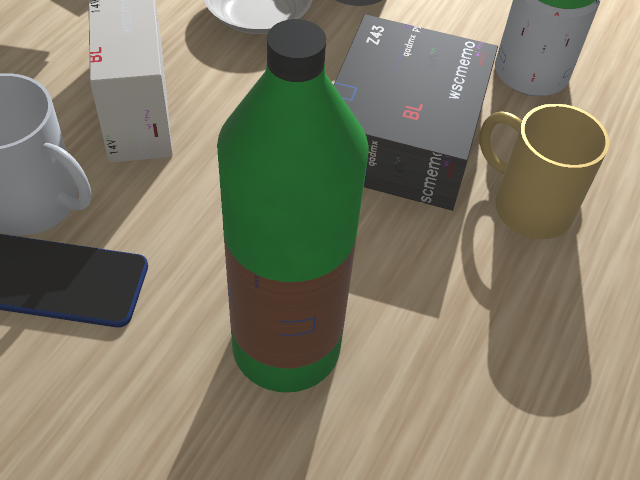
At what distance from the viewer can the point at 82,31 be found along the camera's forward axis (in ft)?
2.873

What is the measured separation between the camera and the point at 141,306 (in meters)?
0.676

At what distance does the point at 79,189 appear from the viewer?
2.192 ft

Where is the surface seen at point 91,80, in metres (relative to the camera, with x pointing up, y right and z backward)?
(0.134, -0.191, -0.685)

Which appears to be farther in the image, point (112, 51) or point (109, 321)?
point (112, 51)

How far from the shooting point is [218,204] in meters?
0.744

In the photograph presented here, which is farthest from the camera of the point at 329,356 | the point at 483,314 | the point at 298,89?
the point at 483,314

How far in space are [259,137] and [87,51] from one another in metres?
0.490

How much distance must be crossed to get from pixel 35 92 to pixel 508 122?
403 mm

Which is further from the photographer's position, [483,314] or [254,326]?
[483,314]

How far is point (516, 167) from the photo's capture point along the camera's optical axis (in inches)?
27.51

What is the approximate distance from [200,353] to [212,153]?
0.707ft

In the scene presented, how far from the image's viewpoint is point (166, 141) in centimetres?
75.7

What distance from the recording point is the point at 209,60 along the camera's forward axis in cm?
85.8

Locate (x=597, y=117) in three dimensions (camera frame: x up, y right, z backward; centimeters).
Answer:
(12.5, 28.4, -83.6)

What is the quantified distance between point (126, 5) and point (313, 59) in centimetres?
39.8

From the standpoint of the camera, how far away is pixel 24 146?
25.06 inches
